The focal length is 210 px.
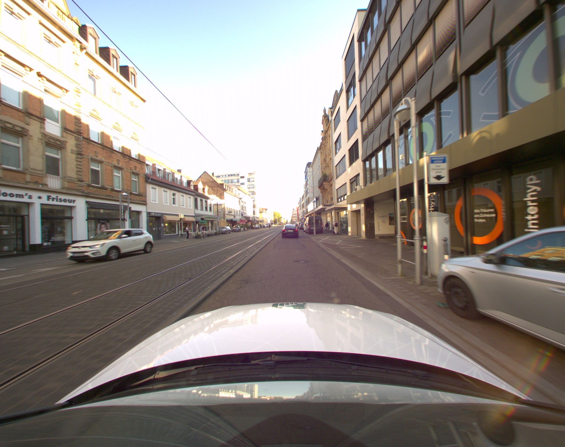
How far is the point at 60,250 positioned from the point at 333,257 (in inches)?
751

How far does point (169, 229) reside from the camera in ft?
106

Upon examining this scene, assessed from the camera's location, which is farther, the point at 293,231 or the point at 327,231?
the point at 327,231

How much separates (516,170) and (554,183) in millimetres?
1447

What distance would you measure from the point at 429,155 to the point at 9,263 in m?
18.9

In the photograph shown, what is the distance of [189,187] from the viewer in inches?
1478

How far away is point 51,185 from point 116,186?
19.3 ft

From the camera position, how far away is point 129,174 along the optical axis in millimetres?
22237

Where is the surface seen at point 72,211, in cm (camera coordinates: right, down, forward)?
(-1649, -84, 1631)

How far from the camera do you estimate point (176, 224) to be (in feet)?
101

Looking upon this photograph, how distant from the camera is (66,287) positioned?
5318 millimetres

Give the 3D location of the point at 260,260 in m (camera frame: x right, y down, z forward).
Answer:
(-1.08, 1.58, 8.94)

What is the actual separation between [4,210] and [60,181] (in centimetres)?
376

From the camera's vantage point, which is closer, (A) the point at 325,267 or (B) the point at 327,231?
(A) the point at 325,267

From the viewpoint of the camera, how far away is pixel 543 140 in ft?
14.3

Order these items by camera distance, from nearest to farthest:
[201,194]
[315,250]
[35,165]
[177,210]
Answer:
[315,250], [35,165], [177,210], [201,194]

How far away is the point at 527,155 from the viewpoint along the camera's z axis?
5.40 meters

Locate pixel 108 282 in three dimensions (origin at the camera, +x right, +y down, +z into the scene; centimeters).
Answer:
(-473, 158, 562)

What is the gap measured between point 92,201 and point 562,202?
2634 centimetres

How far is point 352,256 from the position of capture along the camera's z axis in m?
9.10

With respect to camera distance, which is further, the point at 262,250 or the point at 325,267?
the point at 262,250

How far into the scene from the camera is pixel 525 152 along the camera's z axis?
5.09 metres

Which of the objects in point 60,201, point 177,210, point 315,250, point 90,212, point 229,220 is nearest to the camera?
point 315,250
